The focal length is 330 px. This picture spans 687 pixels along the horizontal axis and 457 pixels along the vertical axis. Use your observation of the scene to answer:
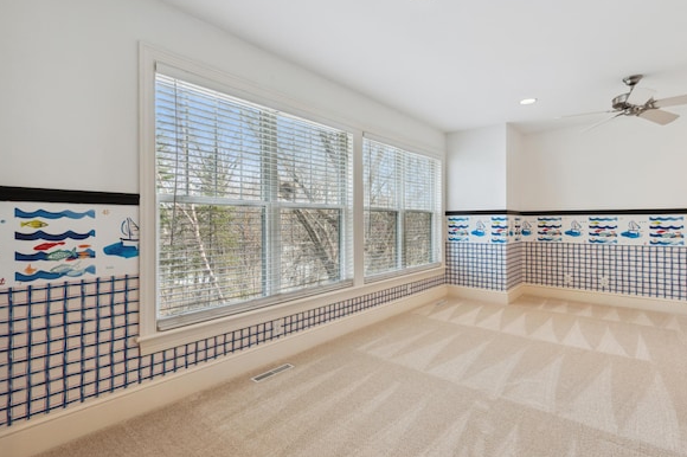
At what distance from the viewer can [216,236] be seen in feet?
7.78

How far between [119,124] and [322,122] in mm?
1625

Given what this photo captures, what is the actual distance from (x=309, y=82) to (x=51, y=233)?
85.7 inches

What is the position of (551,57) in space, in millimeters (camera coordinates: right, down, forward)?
(1718, -1412, 2645)

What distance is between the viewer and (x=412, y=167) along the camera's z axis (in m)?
4.41

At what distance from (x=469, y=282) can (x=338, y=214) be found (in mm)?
2555

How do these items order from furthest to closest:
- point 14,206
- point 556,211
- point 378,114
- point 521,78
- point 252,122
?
point 556,211, point 378,114, point 521,78, point 252,122, point 14,206

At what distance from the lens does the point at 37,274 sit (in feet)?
5.55

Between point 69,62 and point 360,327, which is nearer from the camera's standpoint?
point 69,62

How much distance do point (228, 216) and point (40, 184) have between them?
101 centimetres

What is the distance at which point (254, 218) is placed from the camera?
2.59 metres

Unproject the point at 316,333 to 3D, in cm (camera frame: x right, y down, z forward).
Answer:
(-24, 96, 302)

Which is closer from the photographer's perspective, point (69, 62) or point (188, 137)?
point (69, 62)

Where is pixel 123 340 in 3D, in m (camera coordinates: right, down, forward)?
(-1.27, 0.65, 1.94)

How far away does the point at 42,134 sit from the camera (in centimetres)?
170

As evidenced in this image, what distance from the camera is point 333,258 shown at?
326 cm

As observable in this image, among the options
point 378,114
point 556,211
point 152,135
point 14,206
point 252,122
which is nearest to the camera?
point 14,206

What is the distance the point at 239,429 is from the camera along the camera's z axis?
6.08ft

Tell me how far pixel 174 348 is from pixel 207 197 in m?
1.02

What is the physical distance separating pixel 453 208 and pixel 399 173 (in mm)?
1271

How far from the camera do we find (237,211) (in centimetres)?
249

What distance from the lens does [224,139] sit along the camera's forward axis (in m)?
2.39

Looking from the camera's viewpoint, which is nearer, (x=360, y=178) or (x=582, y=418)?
(x=582, y=418)
